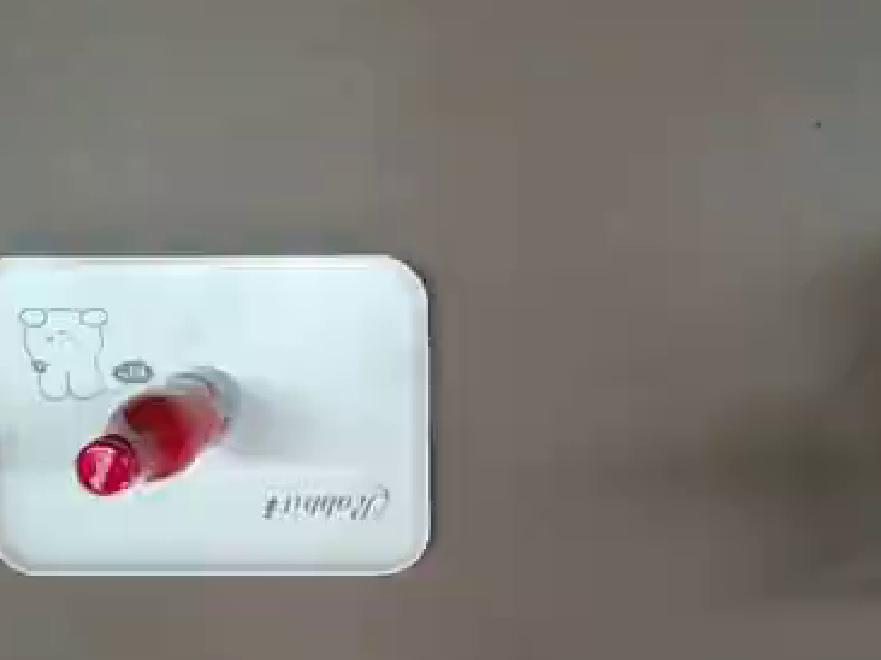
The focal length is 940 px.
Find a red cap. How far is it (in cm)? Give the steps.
Position in the image: (107, 463)
Endpoints: (79, 480), (135, 452)
Size in pixels = √((135 − 79)² + (480 − 452)²) = 63 px
Real size ≈ 3.0 cm
Depth = focal length × real size / size in pixels = 940 × 3.0 / 63 = 44.8 cm
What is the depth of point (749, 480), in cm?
65.7
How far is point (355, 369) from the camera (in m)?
0.64
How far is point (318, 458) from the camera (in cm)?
64.7
